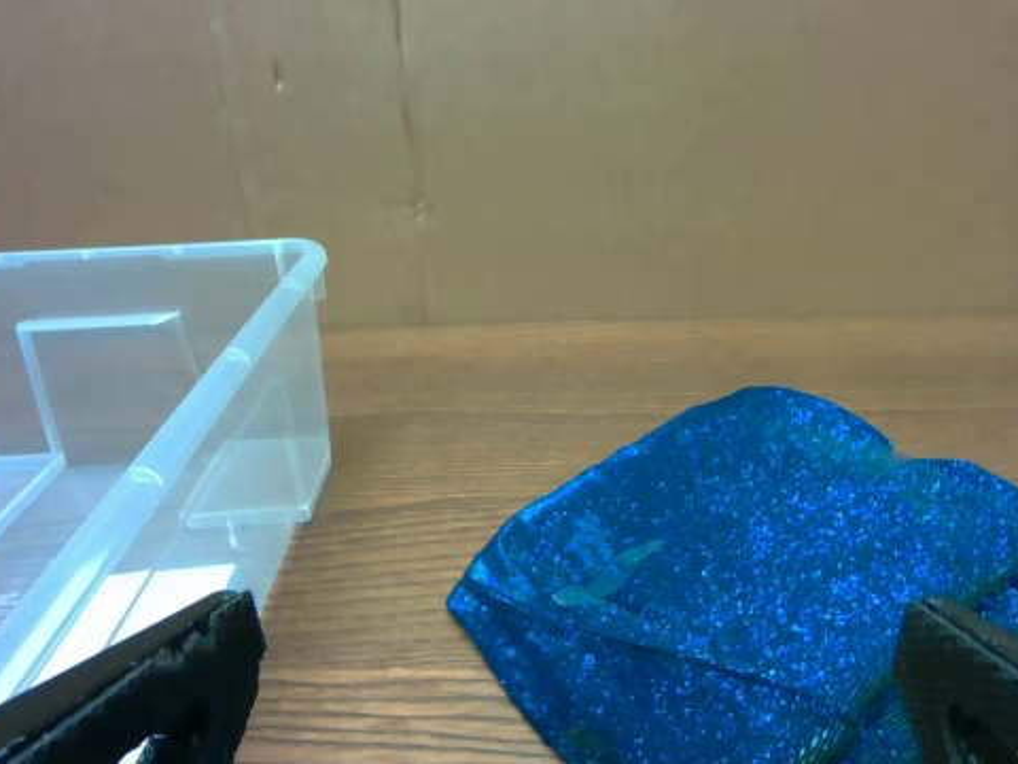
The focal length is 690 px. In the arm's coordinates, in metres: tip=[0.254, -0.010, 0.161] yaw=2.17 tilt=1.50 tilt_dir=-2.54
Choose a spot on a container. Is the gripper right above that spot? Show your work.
Container: pixel (119, 425)
Going straight down, the gripper lands: below the picture
Offset right in the picture ~ -0.290 m
Offset up in the picture ~ 0.288 m
Picture right, in the arm's axes = (cos(yaw), sin(yaw)) = (cos(2.17), sin(2.17)) = (-0.564, 0.826)
Picture up, in the arm's axes = (-sin(yaw), cos(yaw)) = (-0.826, -0.564)
Move = offset right * picture right + offset up * picture up = -0.290 * (-0.564, 0.826) + 0.288 * (-0.826, -0.564) = (-0.074, -0.402) m
Goal = tip + move = (0.254, -0.010) + (-0.074, -0.402) = (0.180, -0.412) m
Length of the move = sqrt((-0.074)**2 + (-0.402)**2) = 0.409 m
Lined up (within 0.02 m)? 0.409 >= 0.02, so no
